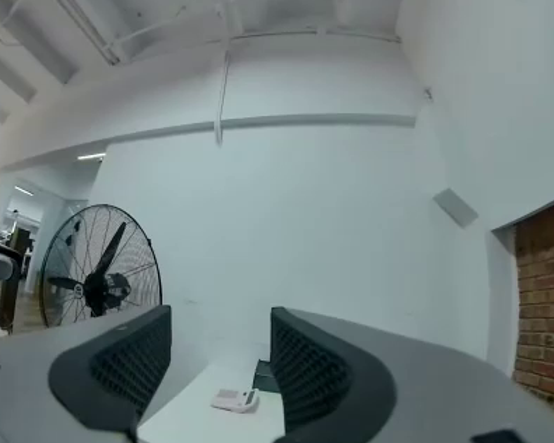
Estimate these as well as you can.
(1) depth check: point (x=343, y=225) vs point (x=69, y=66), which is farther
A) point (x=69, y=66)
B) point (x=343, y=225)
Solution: A)
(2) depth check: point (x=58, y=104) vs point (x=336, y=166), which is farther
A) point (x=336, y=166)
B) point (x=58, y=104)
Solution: B)
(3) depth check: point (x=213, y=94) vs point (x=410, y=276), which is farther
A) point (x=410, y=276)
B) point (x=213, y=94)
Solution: B)
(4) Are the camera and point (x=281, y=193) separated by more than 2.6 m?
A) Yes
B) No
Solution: B)
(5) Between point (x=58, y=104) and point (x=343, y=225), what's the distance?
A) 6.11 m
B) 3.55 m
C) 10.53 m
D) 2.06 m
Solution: B)
